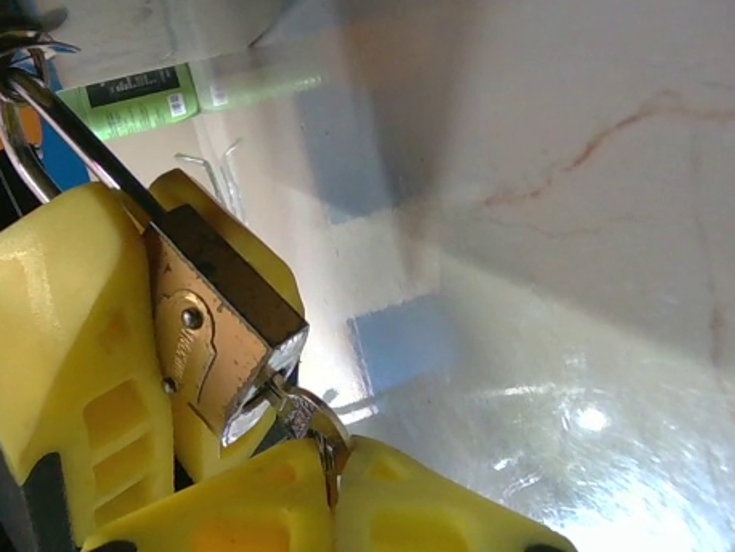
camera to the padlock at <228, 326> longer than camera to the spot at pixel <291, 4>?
No.
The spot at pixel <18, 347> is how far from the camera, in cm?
Roughly 8.6 centimeters.
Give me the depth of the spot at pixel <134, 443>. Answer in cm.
Roughly 9.7 centimeters.
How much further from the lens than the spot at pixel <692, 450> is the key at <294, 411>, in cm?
Roughly 4.6 centimeters.
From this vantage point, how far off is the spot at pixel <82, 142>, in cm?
Roughly 10.1 centimeters.
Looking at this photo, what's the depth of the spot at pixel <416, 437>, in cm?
Roughly 15.8 centimeters.
